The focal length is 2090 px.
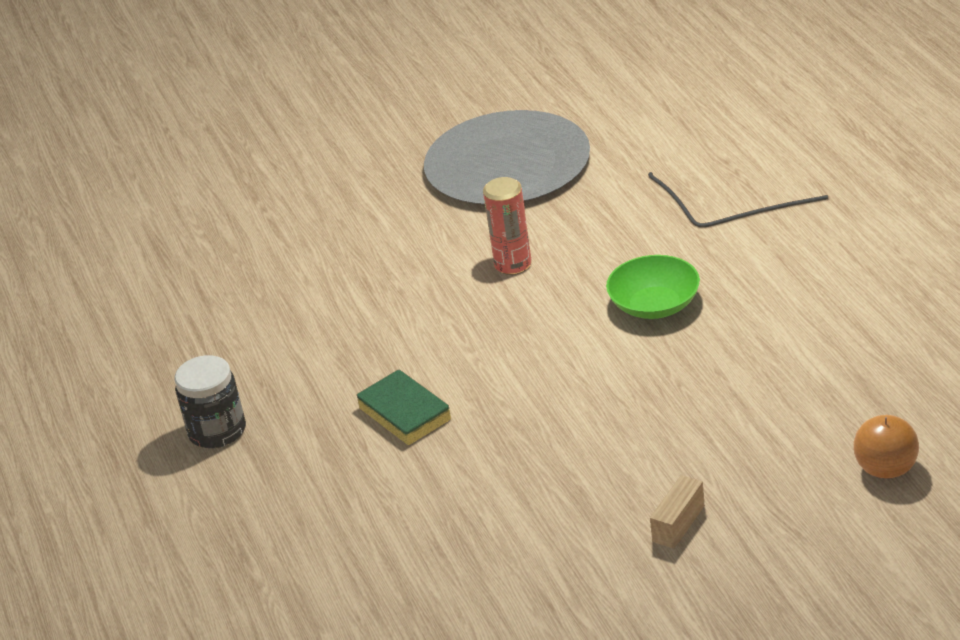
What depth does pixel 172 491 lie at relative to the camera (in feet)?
8.667

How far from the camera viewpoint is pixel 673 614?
93.11 inches

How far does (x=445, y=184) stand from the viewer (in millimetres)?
3088

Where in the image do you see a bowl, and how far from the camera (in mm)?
[653, 285], 2845 mm

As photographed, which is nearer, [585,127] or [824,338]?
[824,338]

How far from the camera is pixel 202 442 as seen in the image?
2687mm

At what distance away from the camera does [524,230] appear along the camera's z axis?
2879 mm

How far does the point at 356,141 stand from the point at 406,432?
73.8cm

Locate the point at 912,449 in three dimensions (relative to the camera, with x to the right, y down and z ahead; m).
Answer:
(0.509, 0.152, 2.459)

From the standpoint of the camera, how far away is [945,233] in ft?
9.391

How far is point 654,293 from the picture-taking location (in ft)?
9.291

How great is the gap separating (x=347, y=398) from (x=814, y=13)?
112.0cm

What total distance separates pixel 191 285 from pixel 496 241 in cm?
45.3

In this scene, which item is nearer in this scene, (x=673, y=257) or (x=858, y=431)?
(x=858, y=431)

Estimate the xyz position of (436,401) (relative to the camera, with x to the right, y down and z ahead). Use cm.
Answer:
(-5.6, 10.4, 267.8)

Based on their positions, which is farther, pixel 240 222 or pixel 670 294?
pixel 240 222

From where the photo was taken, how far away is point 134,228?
3.125 meters

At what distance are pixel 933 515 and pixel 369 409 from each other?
0.729m
